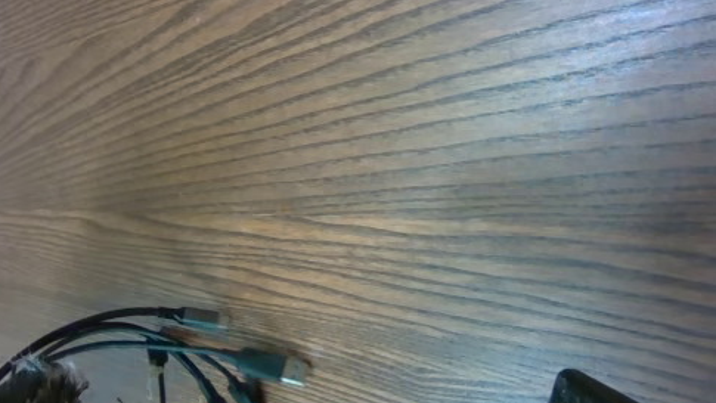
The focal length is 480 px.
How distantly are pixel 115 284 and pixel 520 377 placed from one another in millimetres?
289

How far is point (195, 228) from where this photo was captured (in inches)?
11.44

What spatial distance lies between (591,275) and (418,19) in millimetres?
120

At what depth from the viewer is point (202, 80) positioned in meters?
0.264

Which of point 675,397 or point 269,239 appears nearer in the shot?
point 675,397

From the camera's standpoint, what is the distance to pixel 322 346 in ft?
0.844

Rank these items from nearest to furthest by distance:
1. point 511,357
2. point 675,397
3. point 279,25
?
1. point 675,397
2. point 511,357
3. point 279,25

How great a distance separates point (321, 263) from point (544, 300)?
0.106 meters

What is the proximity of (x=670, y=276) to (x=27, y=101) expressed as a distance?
1.415 feet

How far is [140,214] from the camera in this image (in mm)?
316

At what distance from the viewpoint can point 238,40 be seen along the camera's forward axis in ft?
0.811

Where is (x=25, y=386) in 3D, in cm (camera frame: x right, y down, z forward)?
(-5.6, 3.1, 7.6)

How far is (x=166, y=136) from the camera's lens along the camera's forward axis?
28.8 centimetres

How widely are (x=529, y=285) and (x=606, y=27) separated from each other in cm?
9.8

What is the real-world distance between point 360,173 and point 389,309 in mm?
67

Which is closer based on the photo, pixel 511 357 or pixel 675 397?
pixel 675 397

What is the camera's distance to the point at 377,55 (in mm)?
211

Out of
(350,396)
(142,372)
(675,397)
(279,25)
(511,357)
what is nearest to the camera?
(675,397)

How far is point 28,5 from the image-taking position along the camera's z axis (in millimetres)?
338

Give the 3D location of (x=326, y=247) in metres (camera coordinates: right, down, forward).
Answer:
(-0.016, 0.023, 0.243)

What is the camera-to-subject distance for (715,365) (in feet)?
0.562

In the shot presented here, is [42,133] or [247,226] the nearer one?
[247,226]

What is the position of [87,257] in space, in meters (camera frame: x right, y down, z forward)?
(-0.214, 0.044, 0.360)
